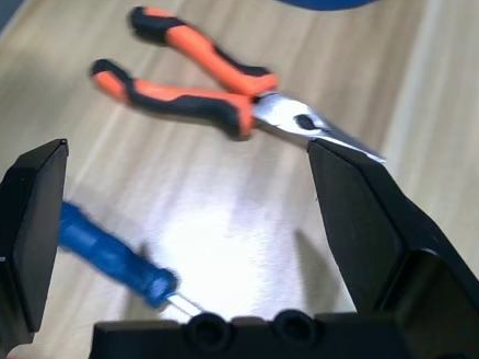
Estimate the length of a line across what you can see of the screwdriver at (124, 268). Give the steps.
True size ≈ 1.5 cm
Opposite edges: (116, 281), (136, 253)
Apparent size = √((136 − 116)² + (281 − 253)²) = 34 px
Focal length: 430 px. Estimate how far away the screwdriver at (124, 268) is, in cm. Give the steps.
Distance from the camera = focal length × true size ÷ apparent size = 430 × 1.5 ÷ 34 = 19.0 cm
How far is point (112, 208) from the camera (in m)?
0.222
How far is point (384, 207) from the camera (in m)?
0.090
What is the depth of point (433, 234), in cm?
8.3
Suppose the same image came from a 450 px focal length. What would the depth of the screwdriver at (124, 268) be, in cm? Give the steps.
Distance from the camera = focal length × true size ÷ apparent size = 450 × 1.5 ÷ 34 = 19.9 cm
